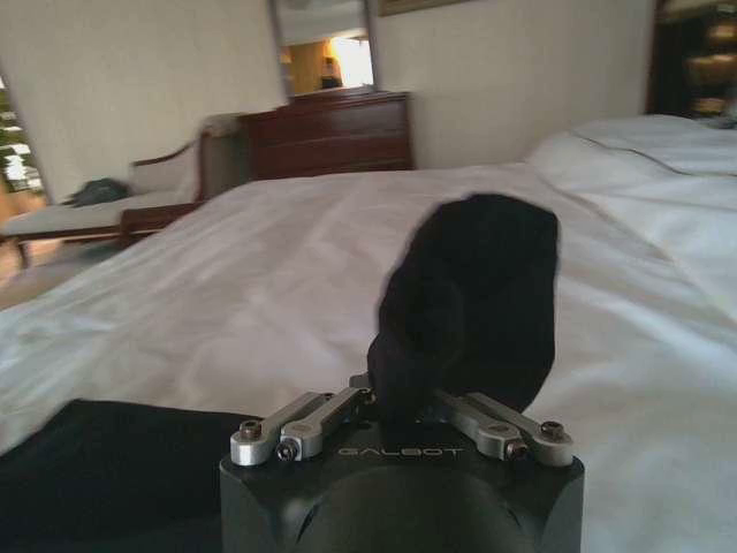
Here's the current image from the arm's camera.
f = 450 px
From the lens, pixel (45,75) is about 360.2 centimeters away.
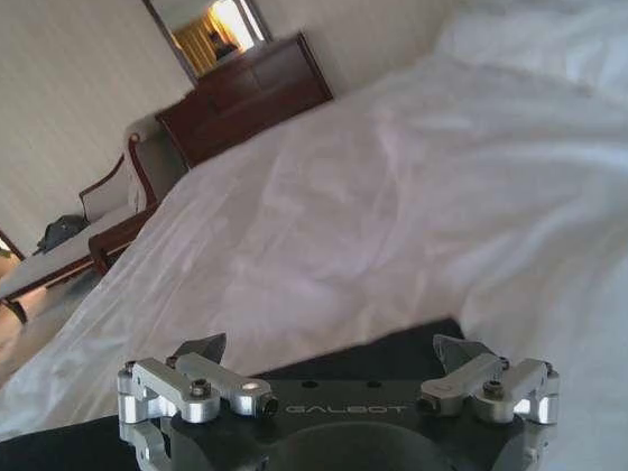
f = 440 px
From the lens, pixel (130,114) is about 353.9 centimeters away.
